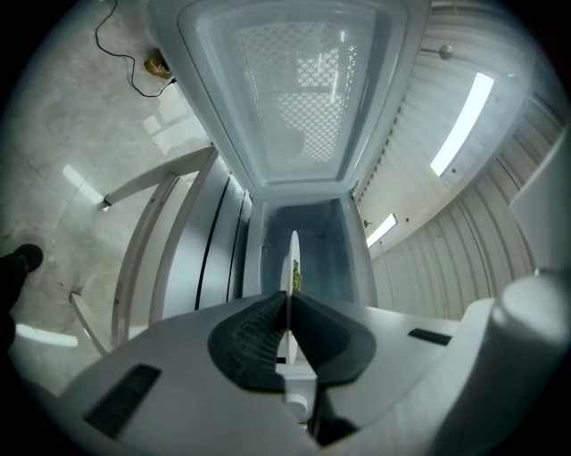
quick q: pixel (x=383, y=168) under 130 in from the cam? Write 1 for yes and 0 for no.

1

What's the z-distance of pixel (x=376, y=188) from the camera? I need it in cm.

236.0 cm

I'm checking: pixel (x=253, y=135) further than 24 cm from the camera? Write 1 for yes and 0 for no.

0

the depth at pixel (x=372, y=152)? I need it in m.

0.156 m

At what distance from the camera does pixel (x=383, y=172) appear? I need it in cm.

206.6 cm

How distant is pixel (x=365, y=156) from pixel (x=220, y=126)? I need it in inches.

7.5 in

